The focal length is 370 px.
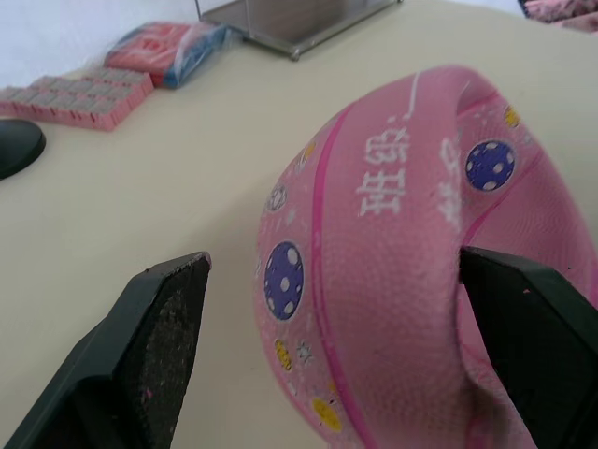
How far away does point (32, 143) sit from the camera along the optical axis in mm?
345

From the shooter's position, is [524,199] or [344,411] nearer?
[344,411]

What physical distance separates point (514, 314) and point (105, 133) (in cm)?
39.7

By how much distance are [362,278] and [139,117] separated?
38.2 centimetres

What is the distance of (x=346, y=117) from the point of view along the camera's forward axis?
0.112 m

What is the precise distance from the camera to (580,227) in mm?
162

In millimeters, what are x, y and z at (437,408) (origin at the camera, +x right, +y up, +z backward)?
(28, -38, -75)

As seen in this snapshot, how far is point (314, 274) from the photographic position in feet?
0.292

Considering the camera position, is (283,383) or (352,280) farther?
(283,383)

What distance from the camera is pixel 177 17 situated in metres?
0.551

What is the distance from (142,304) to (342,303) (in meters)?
0.041

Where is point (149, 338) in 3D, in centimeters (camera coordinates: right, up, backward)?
(-2.6, -2.0, -6.4)

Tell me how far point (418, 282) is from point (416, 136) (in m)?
0.039

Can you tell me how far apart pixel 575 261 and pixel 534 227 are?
0.021 metres

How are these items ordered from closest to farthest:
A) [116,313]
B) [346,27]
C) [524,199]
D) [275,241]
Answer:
[116,313]
[275,241]
[524,199]
[346,27]

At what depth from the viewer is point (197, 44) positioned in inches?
17.67

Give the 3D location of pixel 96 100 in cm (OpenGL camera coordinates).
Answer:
(-21.4, 13.1, -38.8)

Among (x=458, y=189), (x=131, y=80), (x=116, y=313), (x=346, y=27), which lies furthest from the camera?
(x=346, y=27)

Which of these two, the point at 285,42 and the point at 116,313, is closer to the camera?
the point at 116,313

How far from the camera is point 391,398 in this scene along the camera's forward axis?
0.261 feet

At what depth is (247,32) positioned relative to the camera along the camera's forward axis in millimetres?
499

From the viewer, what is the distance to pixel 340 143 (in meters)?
0.101

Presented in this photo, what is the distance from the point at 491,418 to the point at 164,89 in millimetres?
452
